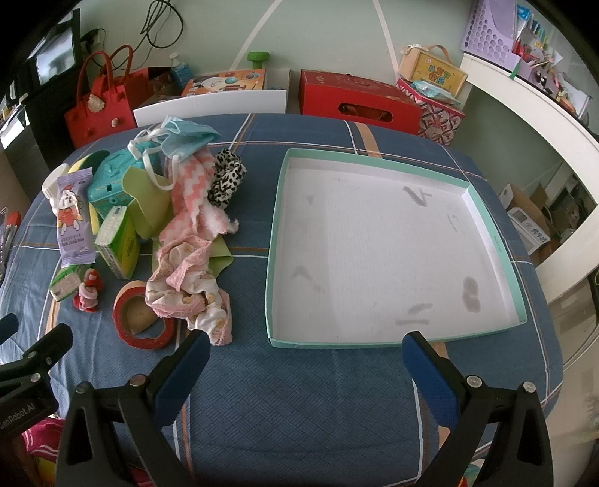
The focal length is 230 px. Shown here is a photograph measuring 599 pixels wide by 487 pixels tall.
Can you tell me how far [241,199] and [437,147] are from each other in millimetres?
444

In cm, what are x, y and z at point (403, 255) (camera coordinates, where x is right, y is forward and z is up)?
(10.6, 22.8, 1.0)

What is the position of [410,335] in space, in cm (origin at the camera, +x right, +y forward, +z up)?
(5.0, 9.6, -3.3)

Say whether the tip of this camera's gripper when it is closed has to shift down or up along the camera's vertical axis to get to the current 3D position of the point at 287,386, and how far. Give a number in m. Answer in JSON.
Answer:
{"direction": "down", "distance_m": 0.056}

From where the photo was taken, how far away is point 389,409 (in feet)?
0.492

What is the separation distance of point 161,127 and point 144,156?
1.36 inches

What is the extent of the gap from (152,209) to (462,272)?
336 mm

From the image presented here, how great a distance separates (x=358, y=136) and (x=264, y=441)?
0.456m

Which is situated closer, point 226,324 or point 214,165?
point 226,324

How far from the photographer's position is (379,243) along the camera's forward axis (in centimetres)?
23.4

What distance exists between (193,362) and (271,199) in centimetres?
20.7

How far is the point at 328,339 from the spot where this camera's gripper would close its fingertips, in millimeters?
59

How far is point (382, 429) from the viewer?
0.141 meters

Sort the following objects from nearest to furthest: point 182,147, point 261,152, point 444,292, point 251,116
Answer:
1. point 182,147
2. point 444,292
3. point 261,152
4. point 251,116

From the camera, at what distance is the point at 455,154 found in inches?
15.91

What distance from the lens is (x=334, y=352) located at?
0.174 m

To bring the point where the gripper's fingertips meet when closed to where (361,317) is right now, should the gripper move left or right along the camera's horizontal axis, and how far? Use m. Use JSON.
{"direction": "right", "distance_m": 0.049}

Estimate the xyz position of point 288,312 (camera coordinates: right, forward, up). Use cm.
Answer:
(-1.3, 18.9, -4.0)

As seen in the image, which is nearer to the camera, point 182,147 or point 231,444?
point 231,444

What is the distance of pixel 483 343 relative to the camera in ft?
0.597

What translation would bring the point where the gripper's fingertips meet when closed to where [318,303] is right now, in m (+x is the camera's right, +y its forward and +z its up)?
(0.012, 0.066, 0.003)

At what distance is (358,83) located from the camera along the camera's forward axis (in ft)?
1.634

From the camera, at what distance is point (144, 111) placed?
14.75 inches

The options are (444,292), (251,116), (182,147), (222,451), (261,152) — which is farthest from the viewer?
(251,116)

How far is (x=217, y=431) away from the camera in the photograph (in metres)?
0.130

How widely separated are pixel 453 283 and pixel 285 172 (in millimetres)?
232
